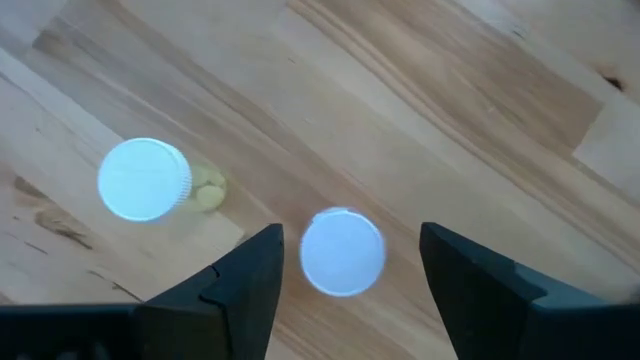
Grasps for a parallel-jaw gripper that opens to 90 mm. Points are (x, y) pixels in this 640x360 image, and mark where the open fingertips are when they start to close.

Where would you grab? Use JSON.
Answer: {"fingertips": [[170, 243], [190, 126]]}

